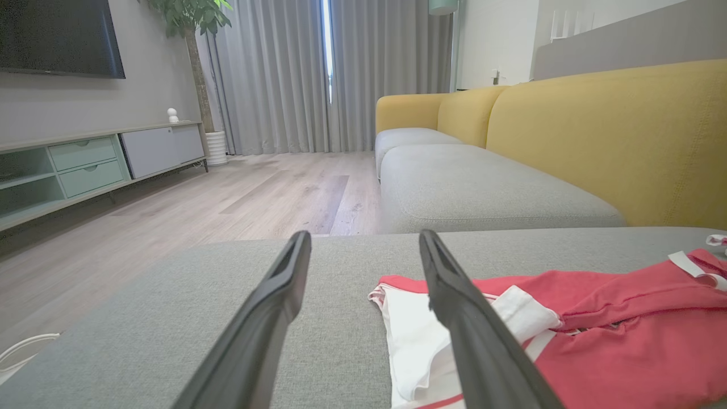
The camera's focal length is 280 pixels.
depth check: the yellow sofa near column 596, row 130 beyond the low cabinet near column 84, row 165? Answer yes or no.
no
